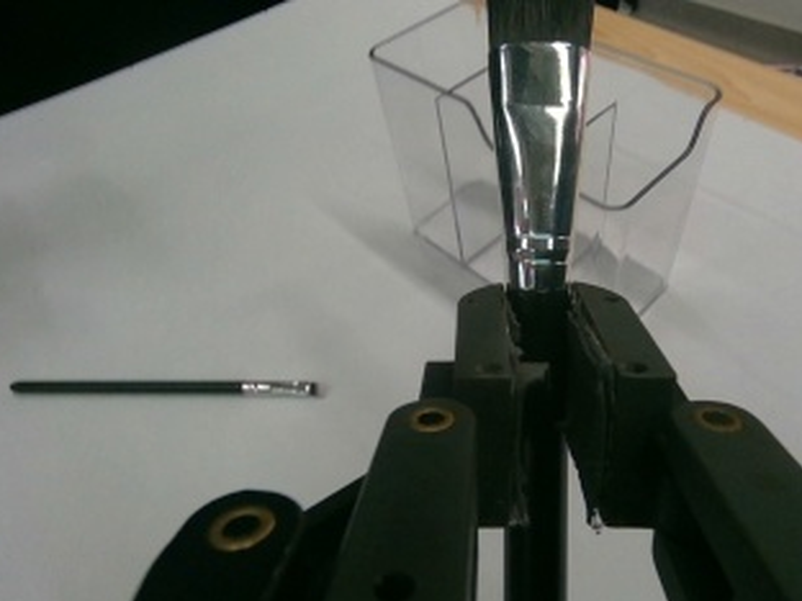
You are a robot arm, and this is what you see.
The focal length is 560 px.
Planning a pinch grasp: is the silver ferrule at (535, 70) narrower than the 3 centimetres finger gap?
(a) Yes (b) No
(a)
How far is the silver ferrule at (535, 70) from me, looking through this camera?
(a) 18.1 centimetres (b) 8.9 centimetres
(b)
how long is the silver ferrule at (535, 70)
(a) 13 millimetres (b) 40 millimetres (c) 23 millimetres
(b)
